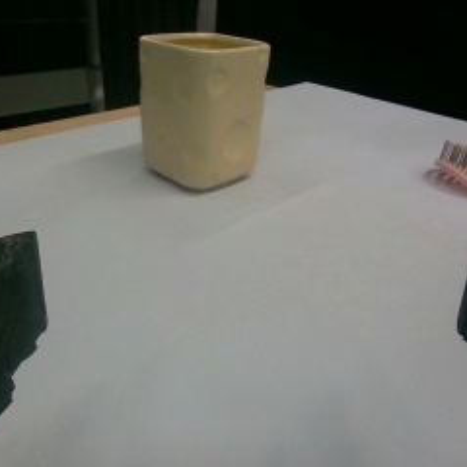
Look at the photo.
**How far does the camera sit from the cup near (201, 67)? Answer in inches. Leave out the unit.**
11.4

**open gripper how much for the cup near (201, 67)? Answer in inches. Leave out the unit.**
3.9

